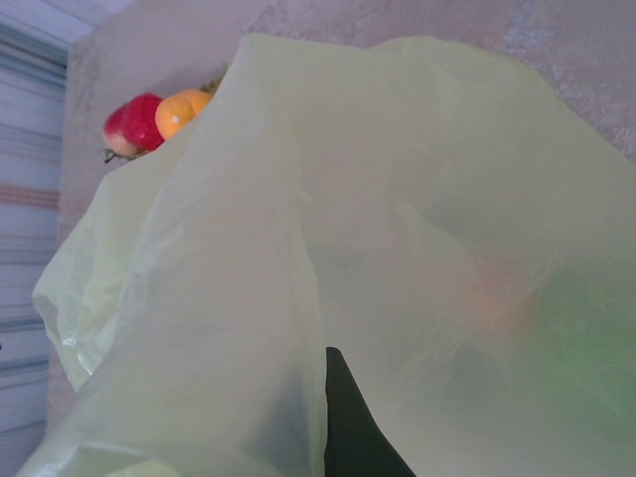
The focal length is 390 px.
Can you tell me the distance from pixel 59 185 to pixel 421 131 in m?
0.70

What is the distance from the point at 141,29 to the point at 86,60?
6.46 inches

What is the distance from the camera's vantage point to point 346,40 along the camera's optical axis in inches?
13.91

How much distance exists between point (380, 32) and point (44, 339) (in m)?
0.74

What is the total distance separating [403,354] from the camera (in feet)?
0.86

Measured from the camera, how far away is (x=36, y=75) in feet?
2.27

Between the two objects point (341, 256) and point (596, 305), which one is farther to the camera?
point (341, 256)

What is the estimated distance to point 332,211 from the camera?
0.29 m

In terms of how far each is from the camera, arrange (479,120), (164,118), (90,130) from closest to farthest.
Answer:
(479,120) → (164,118) → (90,130)

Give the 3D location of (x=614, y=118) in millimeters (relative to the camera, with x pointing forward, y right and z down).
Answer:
(236, 182, -71)

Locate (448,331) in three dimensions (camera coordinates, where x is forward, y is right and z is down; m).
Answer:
(0.256, 0.087, 0.063)

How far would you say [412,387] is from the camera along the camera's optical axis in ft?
0.84

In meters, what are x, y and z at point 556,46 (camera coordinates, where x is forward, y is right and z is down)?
(0.256, 0.159, -0.126)

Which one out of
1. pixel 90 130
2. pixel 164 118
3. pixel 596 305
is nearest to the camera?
pixel 596 305

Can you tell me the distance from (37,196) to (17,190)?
30 mm

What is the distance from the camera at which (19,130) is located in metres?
0.67

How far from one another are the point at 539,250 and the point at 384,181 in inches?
4.33

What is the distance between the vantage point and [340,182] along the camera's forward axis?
0.945ft

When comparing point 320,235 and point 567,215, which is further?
point 320,235

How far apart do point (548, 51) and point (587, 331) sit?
0.18 m

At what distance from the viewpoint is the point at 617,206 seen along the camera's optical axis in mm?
224

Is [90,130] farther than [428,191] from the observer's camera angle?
Yes

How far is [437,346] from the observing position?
257 mm
